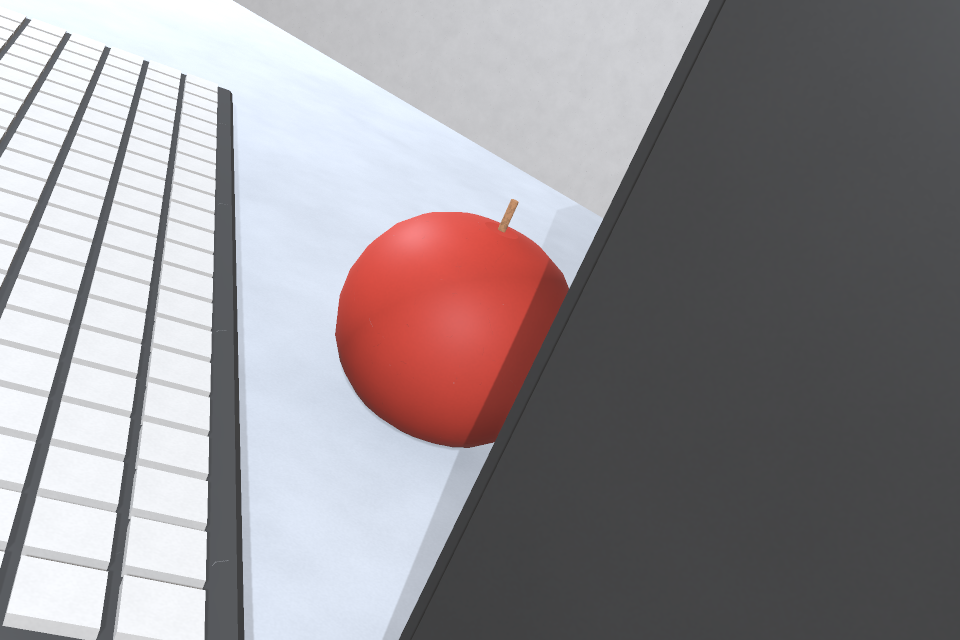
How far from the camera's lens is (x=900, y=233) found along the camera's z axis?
0.133 m

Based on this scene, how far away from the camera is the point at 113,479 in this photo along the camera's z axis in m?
0.237

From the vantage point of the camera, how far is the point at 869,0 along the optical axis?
0.130m

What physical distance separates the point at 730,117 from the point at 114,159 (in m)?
0.320

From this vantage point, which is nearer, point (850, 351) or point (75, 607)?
point (850, 351)

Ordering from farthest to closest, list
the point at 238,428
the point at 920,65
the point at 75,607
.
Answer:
the point at 238,428 → the point at 75,607 → the point at 920,65

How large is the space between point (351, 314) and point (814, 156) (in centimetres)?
20.6

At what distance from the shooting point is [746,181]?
0.457 ft

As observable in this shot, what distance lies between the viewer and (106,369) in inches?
10.92

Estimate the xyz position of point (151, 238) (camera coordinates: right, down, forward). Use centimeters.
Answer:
(-10.7, -2.7, 35.8)

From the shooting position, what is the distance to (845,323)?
13.8cm

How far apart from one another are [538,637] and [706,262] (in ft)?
0.203

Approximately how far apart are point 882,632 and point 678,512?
3.0cm

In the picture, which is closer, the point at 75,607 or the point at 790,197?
the point at 790,197

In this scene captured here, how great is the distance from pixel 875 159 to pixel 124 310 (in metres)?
0.229

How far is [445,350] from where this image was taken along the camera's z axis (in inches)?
12.16

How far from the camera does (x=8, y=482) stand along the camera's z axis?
222 mm

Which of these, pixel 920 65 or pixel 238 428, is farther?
pixel 238 428

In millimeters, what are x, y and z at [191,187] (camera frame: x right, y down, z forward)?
(-110, -50, 416)

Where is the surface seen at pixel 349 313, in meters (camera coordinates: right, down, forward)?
(-0.039, -0.002, 0.325)

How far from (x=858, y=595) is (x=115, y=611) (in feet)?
0.444

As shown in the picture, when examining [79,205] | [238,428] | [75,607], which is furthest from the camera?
[79,205]

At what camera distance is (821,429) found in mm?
141
